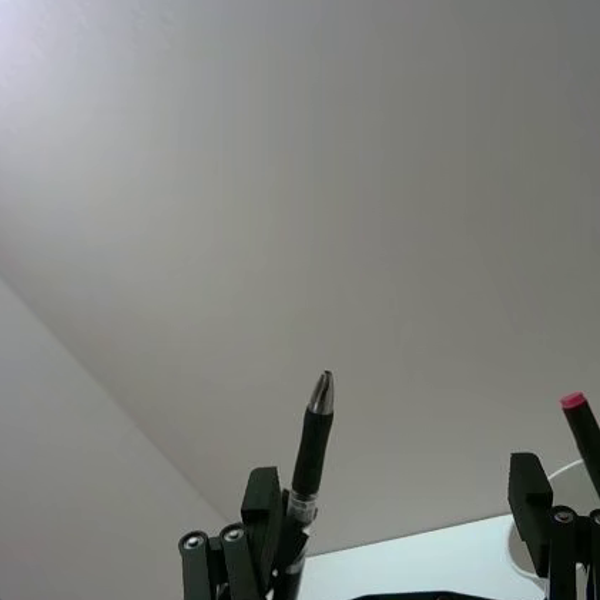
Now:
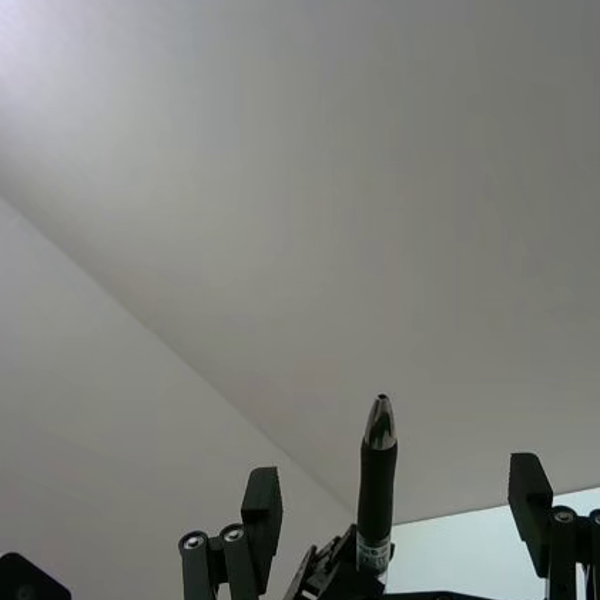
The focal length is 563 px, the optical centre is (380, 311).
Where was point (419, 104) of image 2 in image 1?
[365, 160]
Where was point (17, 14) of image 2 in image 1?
out of view
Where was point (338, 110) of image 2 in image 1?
[293, 155]
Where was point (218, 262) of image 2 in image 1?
[155, 280]
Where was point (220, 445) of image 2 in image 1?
[126, 464]
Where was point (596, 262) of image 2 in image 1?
[499, 311]
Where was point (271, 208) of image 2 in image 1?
[217, 234]
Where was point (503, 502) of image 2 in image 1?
[402, 534]
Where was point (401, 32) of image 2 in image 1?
[357, 99]
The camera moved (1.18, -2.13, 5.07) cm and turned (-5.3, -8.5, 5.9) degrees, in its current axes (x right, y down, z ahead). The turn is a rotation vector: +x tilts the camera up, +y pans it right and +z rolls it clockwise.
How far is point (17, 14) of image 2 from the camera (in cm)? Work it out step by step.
In image 1: out of view, so can't triangulate
Depth ~ 53.2 cm
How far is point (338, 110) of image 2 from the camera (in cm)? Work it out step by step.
In image 1: (293, 155)
Lens distortion: small
With the camera's turn undone = (293, 155) rotated by (5.3, 8.5, -5.9) degrees = (357, 106)
Disparity in x = 357 - 338 = 19 px
Pixels from centre = 357 - 380 = -23 px
Depth = (focal length * move right - pixels from centre * move ahead) / disparity = (563 * 1.18 - (-23) * 5.07) / 19 = (664.34 - (-116.61)) / 19 = 780.95 / 19 = 41.1 cm
